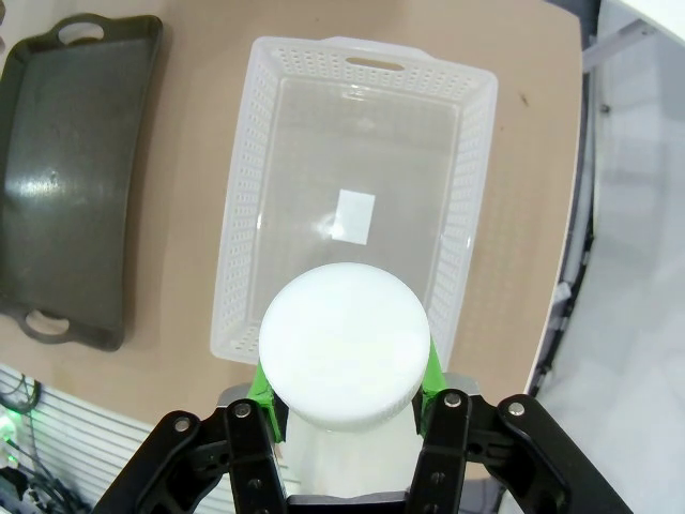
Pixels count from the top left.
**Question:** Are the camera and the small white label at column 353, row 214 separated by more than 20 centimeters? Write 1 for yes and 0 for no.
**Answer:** 1

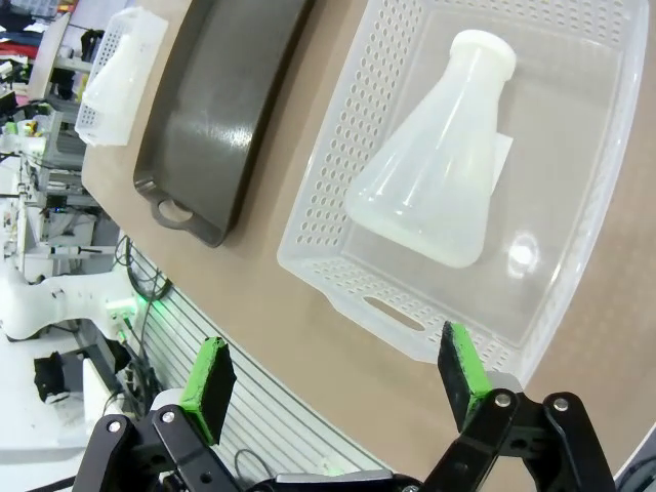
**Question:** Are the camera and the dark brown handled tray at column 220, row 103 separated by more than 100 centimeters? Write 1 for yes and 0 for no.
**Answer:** 0

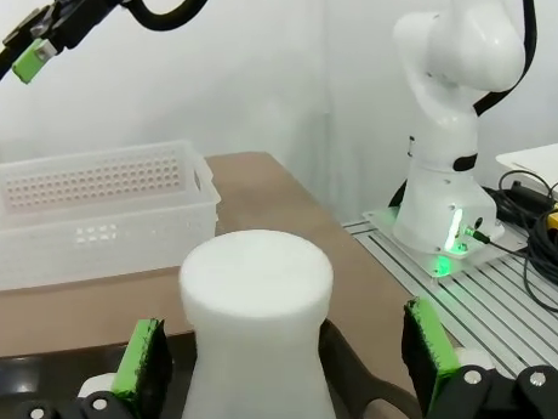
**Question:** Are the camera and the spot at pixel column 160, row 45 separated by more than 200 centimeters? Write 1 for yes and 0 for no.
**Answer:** 0

